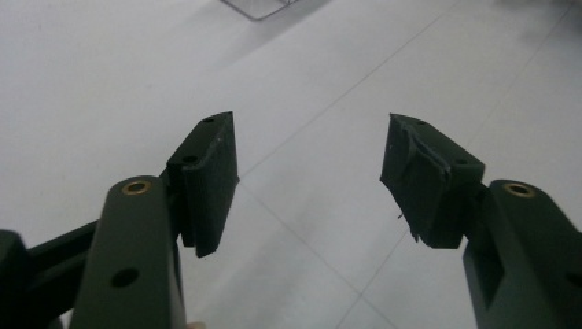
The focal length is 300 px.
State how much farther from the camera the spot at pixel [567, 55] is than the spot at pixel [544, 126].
approx. 5.6 centimetres
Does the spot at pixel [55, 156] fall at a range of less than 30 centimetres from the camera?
yes
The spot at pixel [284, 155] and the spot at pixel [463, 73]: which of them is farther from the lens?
the spot at pixel [463, 73]
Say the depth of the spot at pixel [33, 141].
approx. 17.9 centimetres
